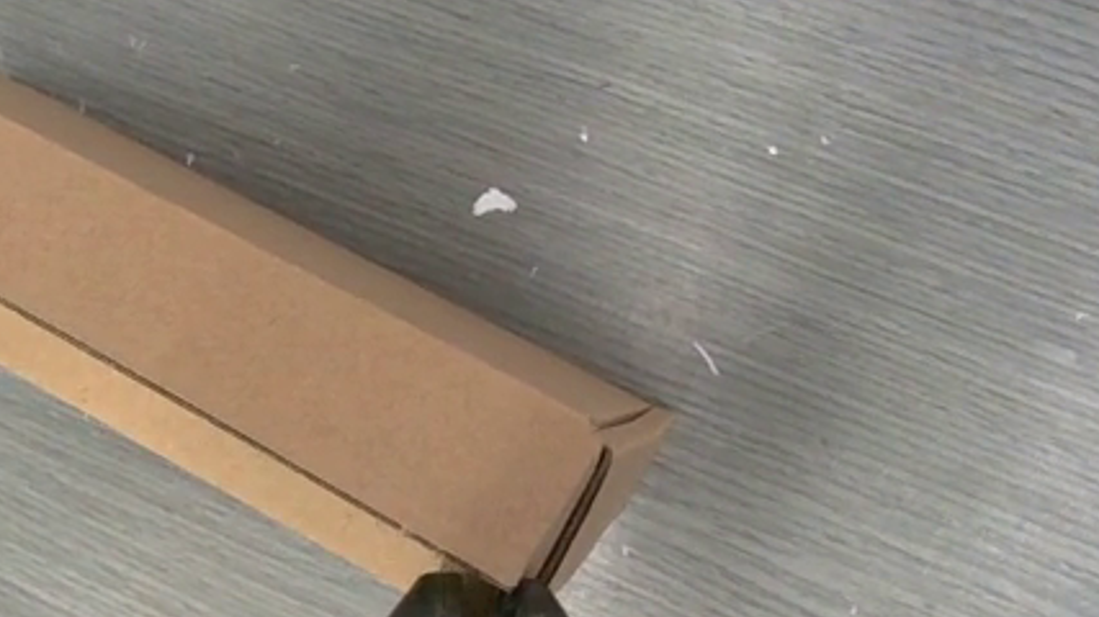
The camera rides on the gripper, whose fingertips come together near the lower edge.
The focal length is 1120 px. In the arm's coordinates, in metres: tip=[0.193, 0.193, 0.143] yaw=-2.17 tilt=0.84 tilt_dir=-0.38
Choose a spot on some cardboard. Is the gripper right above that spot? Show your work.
Cardboard: at (361, 410)
Going straight down, the gripper lands at: (473, 603)
Error right in the picture ~ -0.013 m
Error up in the picture ~ 0.026 m
Picture right, in the arm's axes = (cos(yaw), sin(yaw)) = (cos(-2.17), sin(-2.17)) = (-0.564, -0.826)
Picture up, in the arm's axes = (-sin(yaw), cos(yaw)) = (0.826, -0.564)
Move = error right * picture right + error up * picture up = -0.013 * (-0.564, -0.826) + 0.026 * (0.826, -0.564) = (0.029, -0.004) m
New position = tip + move = (0.193, 0.193) + (0.029, -0.004) = (0.222, 0.189) m
Distance to move = sqrt(0.029**2 + (-0.004)**2) = 0.029 m
Lined up (within 0.02 m)? 0.029 >= 0.02, so no
